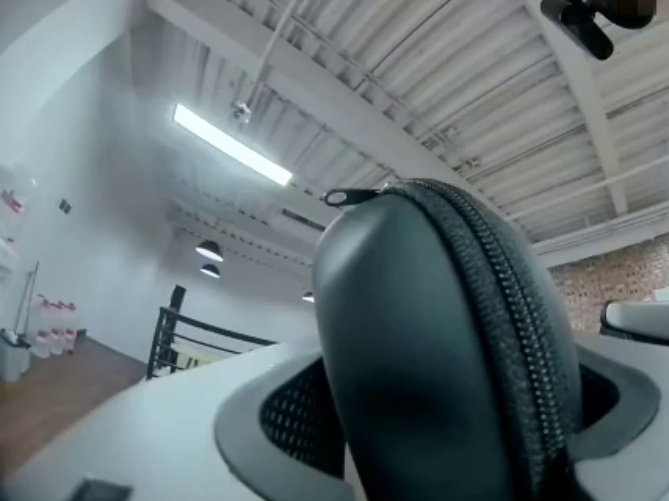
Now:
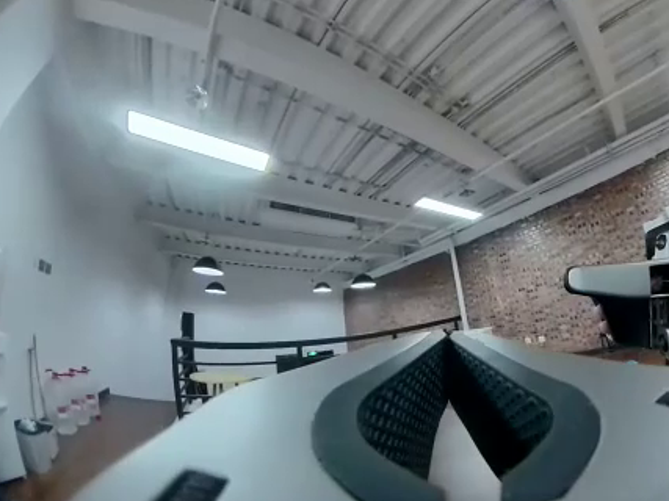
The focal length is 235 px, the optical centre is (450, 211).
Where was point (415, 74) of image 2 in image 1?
[434, 131]
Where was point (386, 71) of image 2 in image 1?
[409, 124]
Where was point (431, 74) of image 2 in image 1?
[448, 133]
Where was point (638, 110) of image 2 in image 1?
[639, 193]
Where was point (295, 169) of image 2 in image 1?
[312, 186]
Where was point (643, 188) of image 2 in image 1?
[636, 268]
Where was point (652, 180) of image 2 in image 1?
[646, 262]
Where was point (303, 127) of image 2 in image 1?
[328, 153]
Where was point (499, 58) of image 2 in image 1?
[512, 129]
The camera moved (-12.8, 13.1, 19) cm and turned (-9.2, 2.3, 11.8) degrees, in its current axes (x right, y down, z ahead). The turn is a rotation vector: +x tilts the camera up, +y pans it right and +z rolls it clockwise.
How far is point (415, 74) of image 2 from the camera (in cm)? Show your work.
Same point in image 1: (434, 131)
Lens distortion: too large to triangulate
Depth by eye ≈ 190.1 cm
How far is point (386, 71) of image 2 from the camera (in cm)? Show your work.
Same point in image 1: (409, 124)
Lens distortion: too large to triangulate
Depth by eye ≈ 183.3 cm
